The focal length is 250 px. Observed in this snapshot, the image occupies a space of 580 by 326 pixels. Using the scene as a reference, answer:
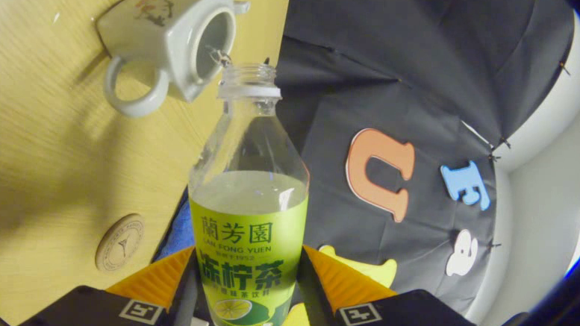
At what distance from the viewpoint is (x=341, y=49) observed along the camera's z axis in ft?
2.889

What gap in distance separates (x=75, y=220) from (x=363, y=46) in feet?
3.444

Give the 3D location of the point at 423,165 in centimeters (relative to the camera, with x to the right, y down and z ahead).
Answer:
(56.0, 2.2, 88.4)

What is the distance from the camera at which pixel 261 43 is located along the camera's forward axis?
0.534 m

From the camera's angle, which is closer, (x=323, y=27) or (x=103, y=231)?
(x=103, y=231)

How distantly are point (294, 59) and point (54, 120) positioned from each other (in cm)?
88.4

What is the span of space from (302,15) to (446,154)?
935 mm

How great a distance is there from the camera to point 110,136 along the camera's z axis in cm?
18.4

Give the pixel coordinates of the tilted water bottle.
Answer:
[248, 221]

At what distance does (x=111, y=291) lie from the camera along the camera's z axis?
0.219ft

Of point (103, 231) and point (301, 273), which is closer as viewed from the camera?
point (301, 273)

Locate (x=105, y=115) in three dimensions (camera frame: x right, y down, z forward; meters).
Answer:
(-0.166, -0.047, 0.165)

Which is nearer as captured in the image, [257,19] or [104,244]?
[104,244]

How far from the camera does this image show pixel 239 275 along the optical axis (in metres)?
0.103

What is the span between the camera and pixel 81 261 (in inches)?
7.23

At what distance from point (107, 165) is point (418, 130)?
1072 mm

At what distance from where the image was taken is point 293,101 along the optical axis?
786mm

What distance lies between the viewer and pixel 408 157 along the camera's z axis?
2.843 feet

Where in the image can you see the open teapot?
[169, 45]
